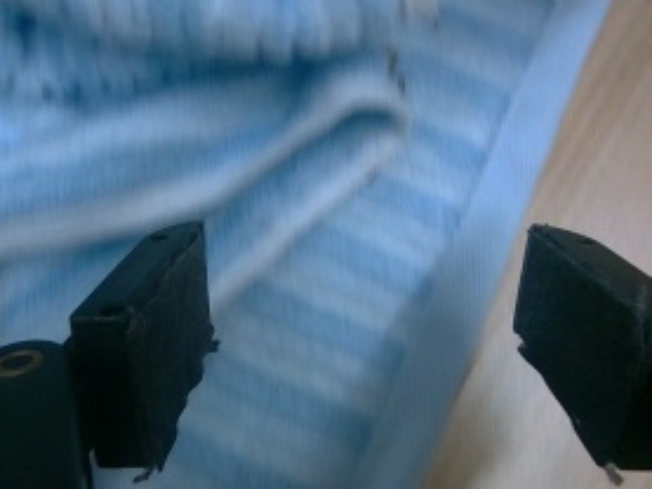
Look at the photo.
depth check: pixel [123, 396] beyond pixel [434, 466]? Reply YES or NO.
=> NO
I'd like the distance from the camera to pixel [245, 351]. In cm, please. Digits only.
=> 10.4
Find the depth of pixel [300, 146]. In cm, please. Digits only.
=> 11.2
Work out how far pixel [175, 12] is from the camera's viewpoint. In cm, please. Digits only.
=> 10.4
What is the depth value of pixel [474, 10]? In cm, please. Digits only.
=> 13.1
